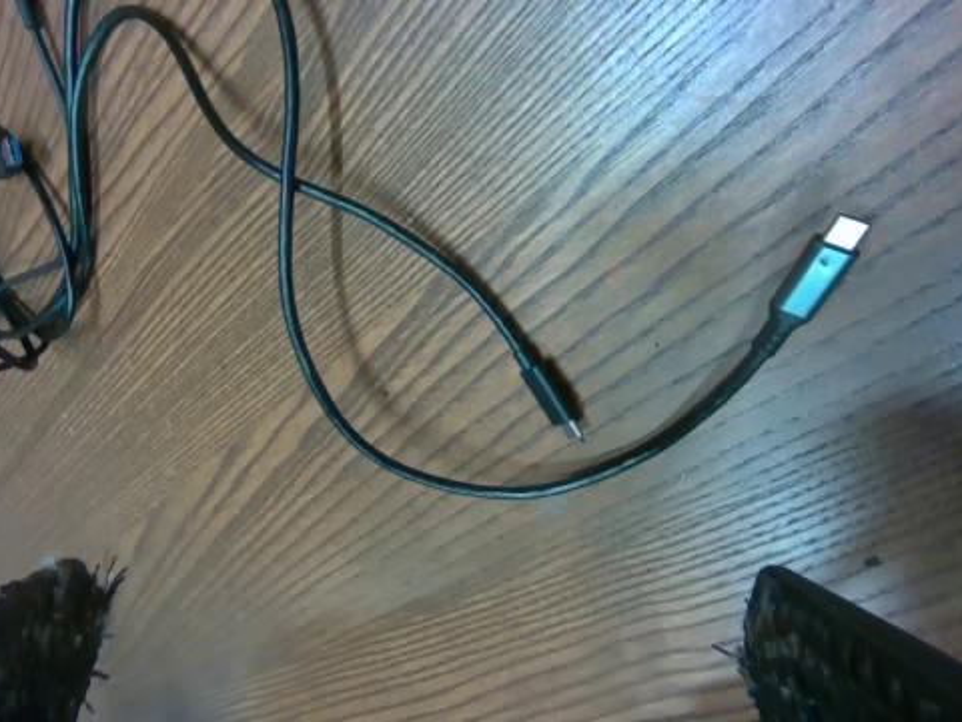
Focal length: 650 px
If an object sitting exactly at the photo's centre swapped places with the silver-tipped plug at (826,253), which way would the silver-tipped plug at (826,253) move, left or right?
Answer: Left.
In Hebrew reading order, which of the small plug at (560,414) or the silver-tipped plug at (826,253) would be read first?
Answer: The silver-tipped plug.
If a banner gradually covered the image from the top down, which of the small plug at (560,414) or the silver-tipped plug at (826,253) would be hidden first?
Answer: The silver-tipped plug.
Reading the image line by line, starting at the top like a page of text, which of the small plug at (560,414) or the silver-tipped plug at (826,253) comes earlier?
Answer: The silver-tipped plug.
